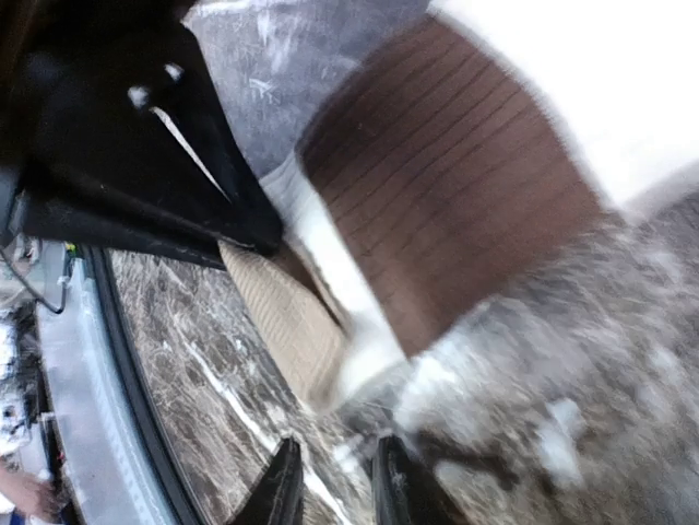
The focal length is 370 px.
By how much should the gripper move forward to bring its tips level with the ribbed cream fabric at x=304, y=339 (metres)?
0.025
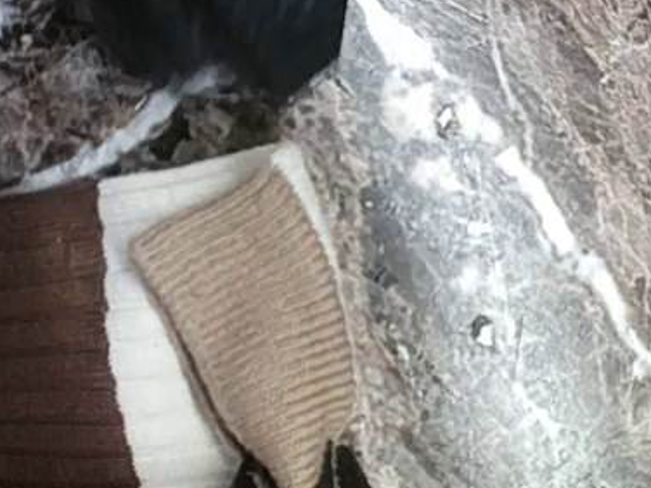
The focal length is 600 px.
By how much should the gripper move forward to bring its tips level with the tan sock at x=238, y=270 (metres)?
0.018
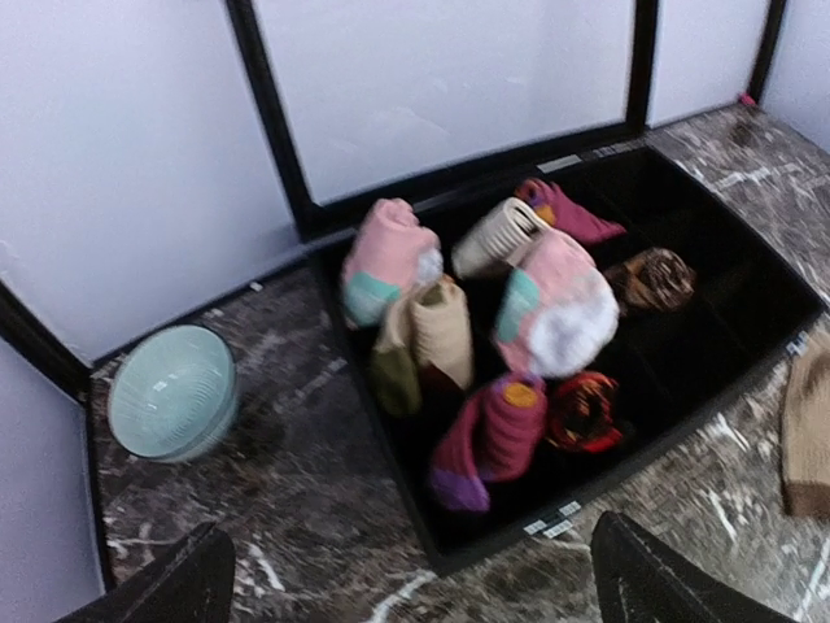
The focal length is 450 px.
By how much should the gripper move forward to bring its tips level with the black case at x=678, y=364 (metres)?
0.182
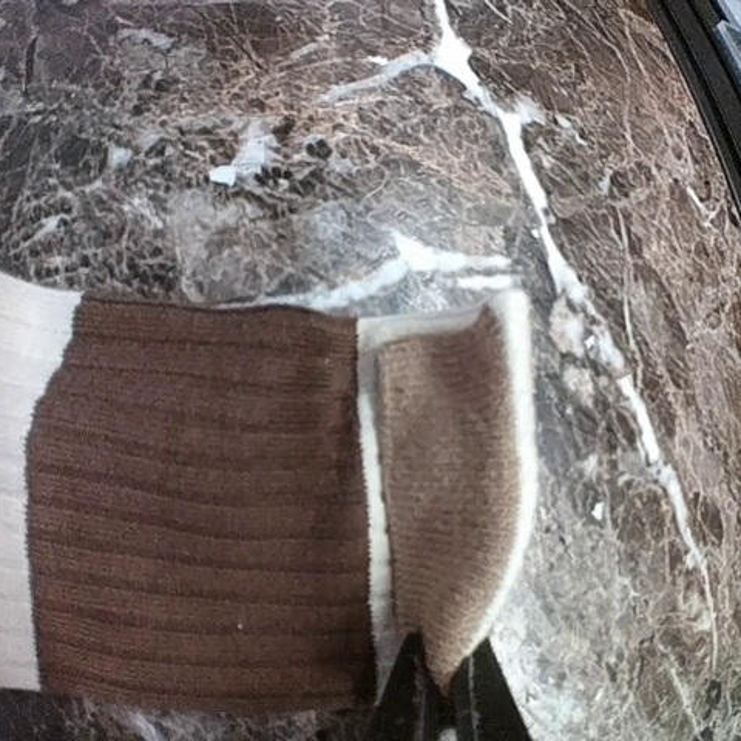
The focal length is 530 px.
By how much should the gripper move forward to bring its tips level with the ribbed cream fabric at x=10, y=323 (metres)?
0.013
